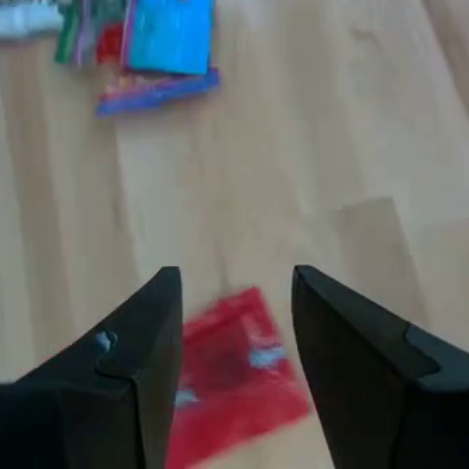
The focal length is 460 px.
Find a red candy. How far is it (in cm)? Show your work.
Position in the image: (235, 371)
Opposite edges: (189, 320), (242, 442)
Span in pixels = √((242 - 189)² + (442 - 320)²) = 133 px
Real span ≈ 6.1 cm
Depth = focal length · real span / span in pixels = 460 · 6.1 / 133 = 21.1 cm
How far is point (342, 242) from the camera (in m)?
0.220
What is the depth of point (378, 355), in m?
0.067
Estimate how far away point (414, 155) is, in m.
0.218
